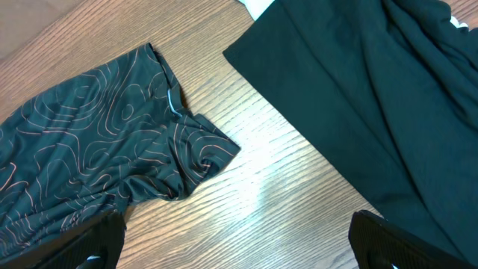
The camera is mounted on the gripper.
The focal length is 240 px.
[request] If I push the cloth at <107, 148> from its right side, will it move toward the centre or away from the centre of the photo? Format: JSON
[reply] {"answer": "away from the centre"}
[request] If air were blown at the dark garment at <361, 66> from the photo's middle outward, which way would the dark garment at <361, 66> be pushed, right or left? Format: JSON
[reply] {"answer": "right"}
